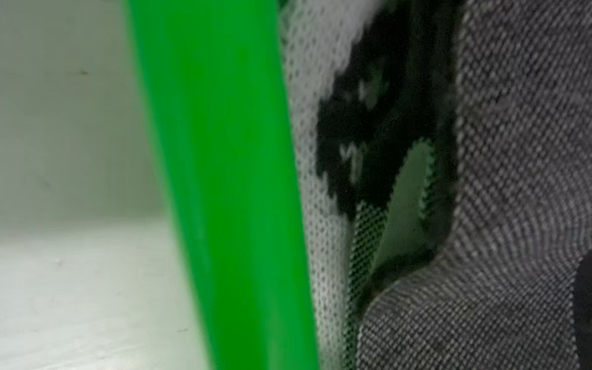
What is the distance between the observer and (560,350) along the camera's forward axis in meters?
0.114

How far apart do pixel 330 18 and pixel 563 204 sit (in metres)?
0.066

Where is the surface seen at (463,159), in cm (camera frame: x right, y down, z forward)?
(3.5, -0.5, 9.0)

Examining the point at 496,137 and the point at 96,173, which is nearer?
the point at 496,137

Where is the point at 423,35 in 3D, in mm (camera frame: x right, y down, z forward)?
(27, -29, 90)

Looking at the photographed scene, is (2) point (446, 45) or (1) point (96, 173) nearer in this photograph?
(2) point (446, 45)

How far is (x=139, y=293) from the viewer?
14.1cm

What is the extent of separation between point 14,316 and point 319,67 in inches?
4.38

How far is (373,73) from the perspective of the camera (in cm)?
9.5

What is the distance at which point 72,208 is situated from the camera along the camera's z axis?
5.03 inches

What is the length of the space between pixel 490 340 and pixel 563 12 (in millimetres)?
73

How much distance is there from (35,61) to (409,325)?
0.118 meters

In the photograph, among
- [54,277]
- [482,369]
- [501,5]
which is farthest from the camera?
[54,277]

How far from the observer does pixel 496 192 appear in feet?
0.304

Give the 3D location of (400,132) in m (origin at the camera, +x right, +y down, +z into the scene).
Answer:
(0.024, -0.011, 0.097)

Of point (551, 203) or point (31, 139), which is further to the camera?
point (31, 139)

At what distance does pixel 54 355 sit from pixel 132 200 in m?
0.051

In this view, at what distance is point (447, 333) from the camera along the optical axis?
0.343ft

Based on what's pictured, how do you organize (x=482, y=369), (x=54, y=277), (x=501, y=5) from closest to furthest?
(x=501, y=5) → (x=482, y=369) → (x=54, y=277)

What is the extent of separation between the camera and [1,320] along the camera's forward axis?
123mm

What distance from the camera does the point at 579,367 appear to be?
0.387 ft

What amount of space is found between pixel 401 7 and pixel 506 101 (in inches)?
1.13

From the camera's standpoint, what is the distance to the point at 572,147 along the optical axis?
95 mm
